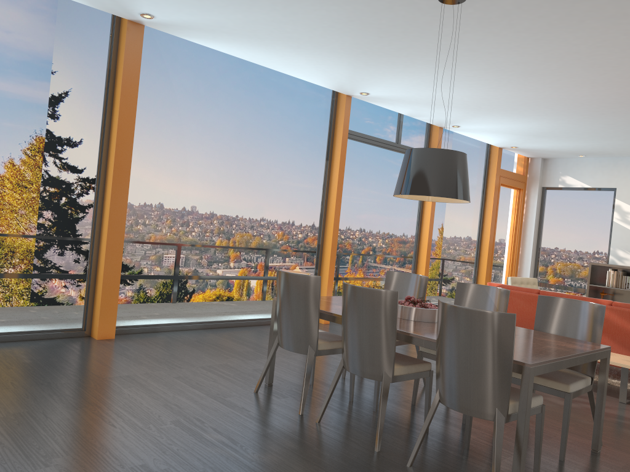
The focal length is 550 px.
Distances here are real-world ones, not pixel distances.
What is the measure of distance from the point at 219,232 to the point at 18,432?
11.8ft

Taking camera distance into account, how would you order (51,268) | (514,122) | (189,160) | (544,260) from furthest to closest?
(544,260)
(514,122)
(189,160)
(51,268)

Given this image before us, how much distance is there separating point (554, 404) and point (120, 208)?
4.39 meters

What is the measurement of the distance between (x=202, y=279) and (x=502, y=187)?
6.77 metres

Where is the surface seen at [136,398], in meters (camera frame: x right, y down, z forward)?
(-1.24, 1.16, 3.79)

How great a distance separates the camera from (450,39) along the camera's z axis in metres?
5.00

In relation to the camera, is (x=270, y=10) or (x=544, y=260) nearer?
(x=270, y=10)

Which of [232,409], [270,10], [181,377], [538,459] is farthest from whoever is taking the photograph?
[270,10]

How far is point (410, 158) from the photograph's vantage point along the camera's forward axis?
13.0ft

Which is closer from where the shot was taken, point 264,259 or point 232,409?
point 232,409

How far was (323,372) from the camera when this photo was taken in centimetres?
497

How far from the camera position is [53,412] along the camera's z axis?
340 centimetres

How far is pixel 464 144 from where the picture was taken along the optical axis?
9.84 meters

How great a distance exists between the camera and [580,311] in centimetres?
396

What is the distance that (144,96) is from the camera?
569 centimetres

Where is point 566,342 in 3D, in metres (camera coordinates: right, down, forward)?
(1.66, 0.74, 3.60)

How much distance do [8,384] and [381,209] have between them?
18.8ft

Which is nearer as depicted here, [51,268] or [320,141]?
[51,268]

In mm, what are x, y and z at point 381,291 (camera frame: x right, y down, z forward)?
(408, 369, 3365)

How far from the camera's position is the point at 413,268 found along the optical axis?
9051mm

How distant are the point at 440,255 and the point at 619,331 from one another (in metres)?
4.21

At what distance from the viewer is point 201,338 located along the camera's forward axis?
19.1ft

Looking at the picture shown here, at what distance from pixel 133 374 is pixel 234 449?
1575 millimetres
